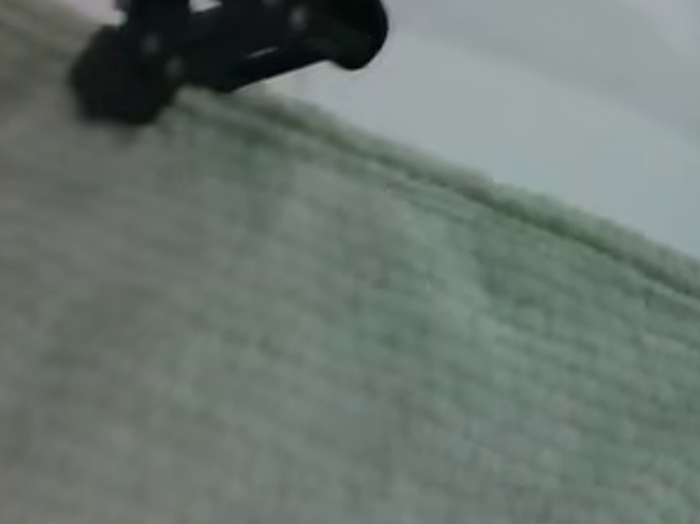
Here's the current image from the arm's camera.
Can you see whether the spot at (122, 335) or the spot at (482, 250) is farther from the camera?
spot at (482, 250)
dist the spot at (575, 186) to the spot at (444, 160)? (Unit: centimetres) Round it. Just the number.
4
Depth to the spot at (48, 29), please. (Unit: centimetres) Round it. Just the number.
39
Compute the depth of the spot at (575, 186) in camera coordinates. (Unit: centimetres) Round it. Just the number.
41
